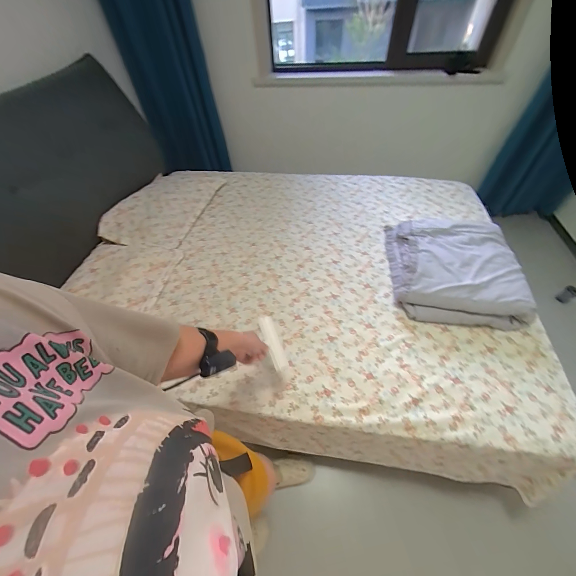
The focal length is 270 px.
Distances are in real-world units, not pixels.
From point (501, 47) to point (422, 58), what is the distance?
441 mm

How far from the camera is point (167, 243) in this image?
4.175ft

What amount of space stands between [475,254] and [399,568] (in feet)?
4.176

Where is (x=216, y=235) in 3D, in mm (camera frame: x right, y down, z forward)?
(-367, -267, 1367)

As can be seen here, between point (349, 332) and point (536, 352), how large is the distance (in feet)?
2.109

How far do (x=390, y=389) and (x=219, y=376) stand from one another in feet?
1.918

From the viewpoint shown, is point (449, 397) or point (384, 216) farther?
point (384, 216)

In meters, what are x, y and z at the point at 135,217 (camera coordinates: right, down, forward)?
(-0.754, -0.348, 1.316)

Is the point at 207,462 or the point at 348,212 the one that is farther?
the point at 348,212

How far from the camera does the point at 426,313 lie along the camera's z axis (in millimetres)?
1008

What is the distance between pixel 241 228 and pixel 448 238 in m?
0.980

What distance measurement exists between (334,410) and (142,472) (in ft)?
2.481

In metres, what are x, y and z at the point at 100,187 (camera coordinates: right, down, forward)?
(-0.962, -0.519, 1.371)

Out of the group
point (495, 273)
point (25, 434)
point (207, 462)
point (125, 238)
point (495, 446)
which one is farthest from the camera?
point (125, 238)

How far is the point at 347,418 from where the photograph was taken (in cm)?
84.1

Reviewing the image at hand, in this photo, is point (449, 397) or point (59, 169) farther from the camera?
point (59, 169)

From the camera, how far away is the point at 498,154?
1.934 meters

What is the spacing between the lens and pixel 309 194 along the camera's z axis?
1.532 m

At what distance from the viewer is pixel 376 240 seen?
1293 mm

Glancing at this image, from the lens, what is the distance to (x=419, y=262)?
3.417 feet

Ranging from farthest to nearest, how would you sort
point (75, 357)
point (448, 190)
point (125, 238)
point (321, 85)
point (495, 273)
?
point (321, 85) → point (448, 190) → point (125, 238) → point (495, 273) → point (75, 357)

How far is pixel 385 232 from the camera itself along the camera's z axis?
4.303 feet

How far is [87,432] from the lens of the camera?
17.9 cm
